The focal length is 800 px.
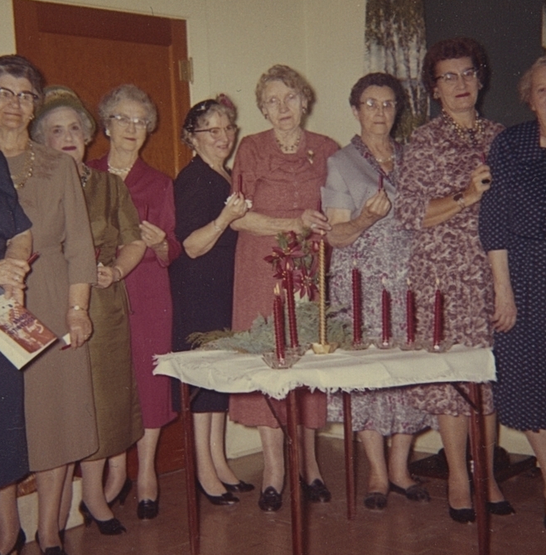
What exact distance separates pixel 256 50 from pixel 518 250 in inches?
89.1

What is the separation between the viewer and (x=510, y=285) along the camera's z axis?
2991 millimetres

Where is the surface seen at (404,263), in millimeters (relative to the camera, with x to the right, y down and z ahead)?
(541, -56, 3293)

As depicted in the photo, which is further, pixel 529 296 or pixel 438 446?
pixel 438 446

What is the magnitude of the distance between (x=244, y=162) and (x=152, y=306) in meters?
0.73

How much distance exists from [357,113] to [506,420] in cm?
140

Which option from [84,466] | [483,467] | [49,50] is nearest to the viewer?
[483,467]

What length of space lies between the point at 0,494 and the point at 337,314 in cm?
147

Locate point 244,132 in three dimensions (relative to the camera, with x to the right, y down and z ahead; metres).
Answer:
(-0.16, -0.83, 4.60)

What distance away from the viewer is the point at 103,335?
3.11 meters

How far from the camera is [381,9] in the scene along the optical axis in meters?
4.16

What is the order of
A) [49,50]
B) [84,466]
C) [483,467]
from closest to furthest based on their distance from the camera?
[483,467], [84,466], [49,50]

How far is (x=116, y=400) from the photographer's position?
3.17 m

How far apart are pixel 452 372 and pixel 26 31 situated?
2.49 metres

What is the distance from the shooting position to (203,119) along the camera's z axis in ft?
11.7

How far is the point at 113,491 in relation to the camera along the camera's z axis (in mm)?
3459

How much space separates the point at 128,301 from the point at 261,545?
1133 millimetres

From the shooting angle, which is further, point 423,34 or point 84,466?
point 423,34

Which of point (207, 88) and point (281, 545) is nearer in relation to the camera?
point (281, 545)

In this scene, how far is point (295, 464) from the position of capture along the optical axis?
7.40ft

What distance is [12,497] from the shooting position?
2894mm

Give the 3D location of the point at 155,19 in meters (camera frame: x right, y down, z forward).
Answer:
(-0.61, -1.33, 4.13)

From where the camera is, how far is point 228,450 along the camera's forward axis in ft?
14.4
